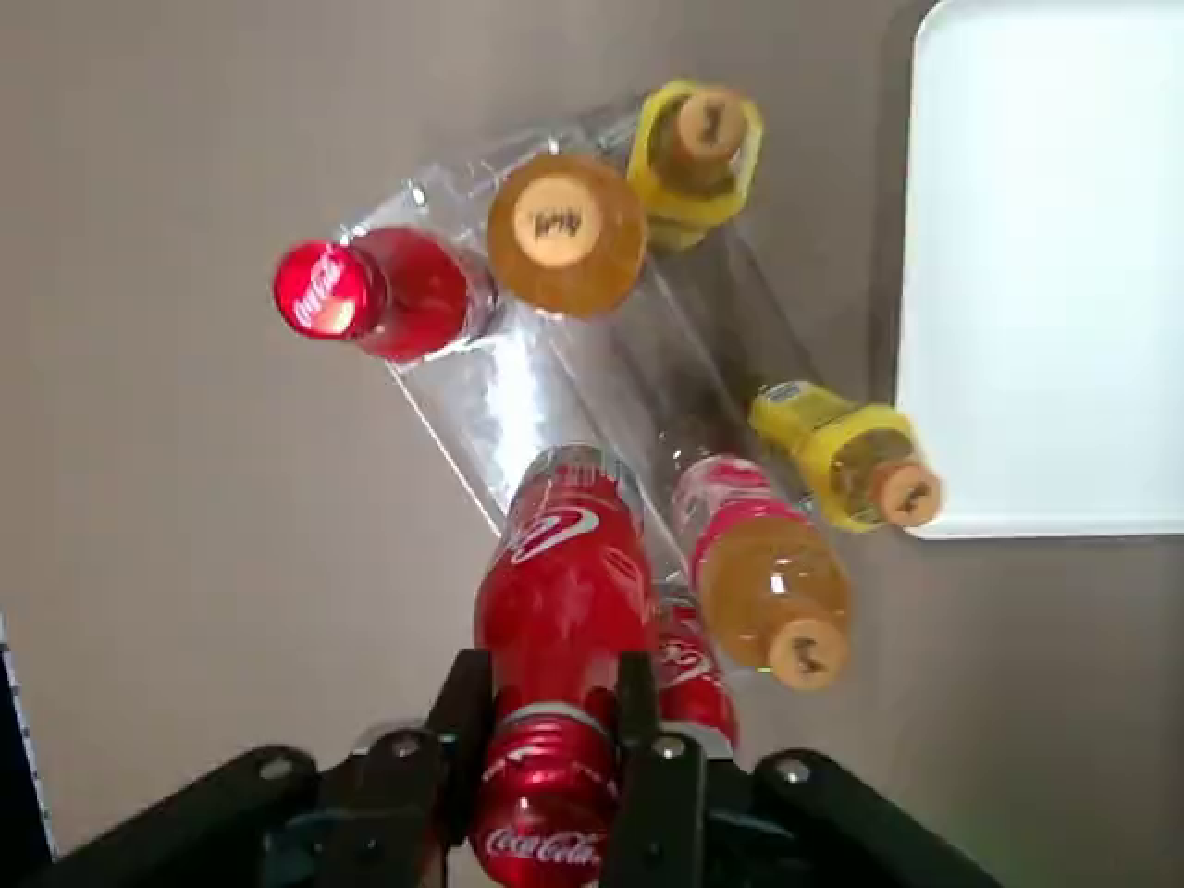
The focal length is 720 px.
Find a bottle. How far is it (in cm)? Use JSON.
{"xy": [870, 480], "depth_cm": 34.2}
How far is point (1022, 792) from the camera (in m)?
0.601
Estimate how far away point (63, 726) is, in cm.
60.3
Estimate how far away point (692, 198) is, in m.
0.344
